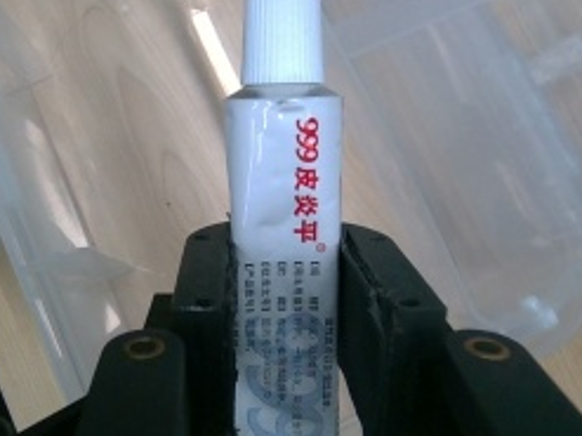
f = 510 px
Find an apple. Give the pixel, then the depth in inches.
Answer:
Apple not visible
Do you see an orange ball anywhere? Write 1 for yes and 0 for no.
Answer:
0
What depth would a depth sensor at the camera report for the point at (64,74) in inches?
Answer:
11.0 inches
What's the camera depth reading for the point at (173,10) in inches?
Answer:
11.5 inches
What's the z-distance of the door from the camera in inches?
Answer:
No door visible
Can the camera see the tube right now? Write 1 for yes and 0 for no.
Answer:
1
